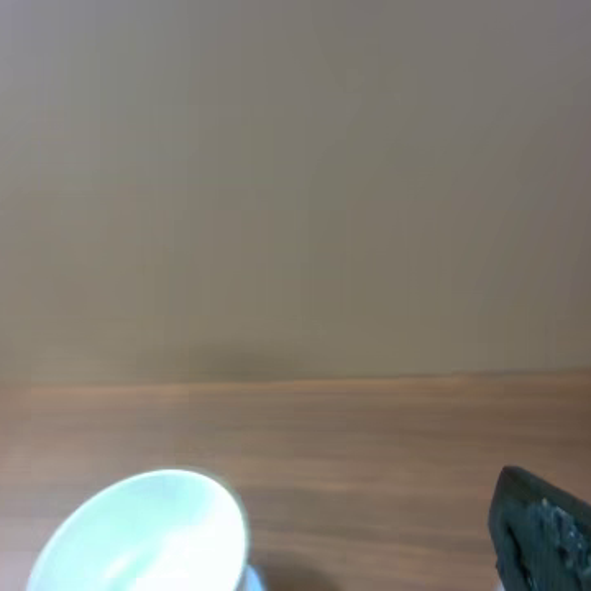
In a top-bottom mirrored copy of this photo, which side shows the white bowl at (155, 536), right or left? Answer: Left.
If the camera pans left, does the white bowl at (155, 536) leave the frame earlier or later than whatever is at the centre right now? Answer: Later.
